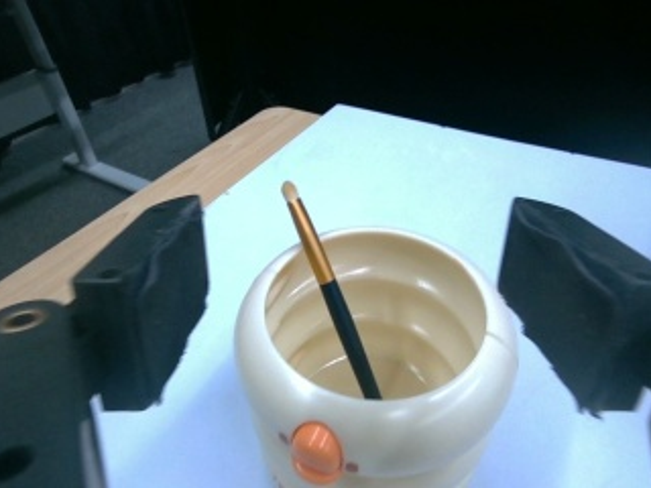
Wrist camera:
Out of the little brush located at column 332, row 291 and the surface at column 517, row 165, which one is the farther away? Reply in plain English.
Answer: The surface at column 517, row 165 is further away.
Compute the depth of the surface at column 41, row 242 in camera coordinates. Give it in mm. Reply in plain English.
Answer: The camera is 1335 millimetres from the surface at column 41, row 242.
How far is the surface at column 540, row 283 to the little brush located at column 332, row 291? Give it in mm. Reply in plain English.
Answer: Around 82 millimetres, point to point.
Estimate the true distance between the surface at column 74, row 214 and the surface at column 377, row 143. Give it in mm. Reply in plain English.
Answer: Approximately 1329 millimetres.
Depth of the surface at column 446, row 145 from the viewer? Give it in mm. Reply in plain English.
Answer: Somewhere near 437 millimetres.
Estimate how far the surface at column 41, row 242 lies from the surface at column 446, row 145 in the physical scene. Give it in mm. Reply in plain English.
Answer: It's about 1335 millimetres.
the camera and the surface at column 377, row 143 less than 190 millimetres apart?
Answer: No.
